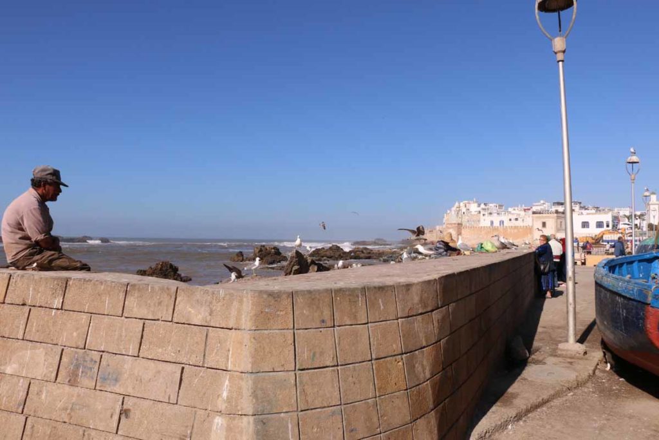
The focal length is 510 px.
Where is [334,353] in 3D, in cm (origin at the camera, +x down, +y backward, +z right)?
(86, -328, 3)

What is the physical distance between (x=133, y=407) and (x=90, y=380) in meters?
0.41

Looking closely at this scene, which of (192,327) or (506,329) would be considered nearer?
(192,327)

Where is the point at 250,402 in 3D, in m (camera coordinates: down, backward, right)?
(1.09, -3.04, -0.48)

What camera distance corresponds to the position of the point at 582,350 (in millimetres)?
7277

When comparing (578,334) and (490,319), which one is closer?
(490,319)

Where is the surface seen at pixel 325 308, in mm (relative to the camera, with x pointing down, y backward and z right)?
(579, -3301, -27)

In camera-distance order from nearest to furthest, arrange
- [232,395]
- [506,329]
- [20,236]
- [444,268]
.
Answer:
[232,395] < [20,236] < [444,268] < [506,329]

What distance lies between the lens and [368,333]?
3432mm

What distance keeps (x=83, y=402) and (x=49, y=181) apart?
2.37m

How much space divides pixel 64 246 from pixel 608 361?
72.0 meters

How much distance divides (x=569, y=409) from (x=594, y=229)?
7329 cm

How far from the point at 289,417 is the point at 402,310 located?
1093mm

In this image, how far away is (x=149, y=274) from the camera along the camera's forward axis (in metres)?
20.0

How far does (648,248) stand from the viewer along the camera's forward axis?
53.9ft

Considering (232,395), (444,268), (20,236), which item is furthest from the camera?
(444,268)

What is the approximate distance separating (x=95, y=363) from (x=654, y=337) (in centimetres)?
524

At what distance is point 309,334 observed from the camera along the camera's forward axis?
323 centimetres

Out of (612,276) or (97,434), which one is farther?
(612,276)

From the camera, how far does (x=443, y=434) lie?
388cm

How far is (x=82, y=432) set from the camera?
3406 mm

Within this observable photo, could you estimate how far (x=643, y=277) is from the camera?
9039 mm

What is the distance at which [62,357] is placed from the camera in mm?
3602
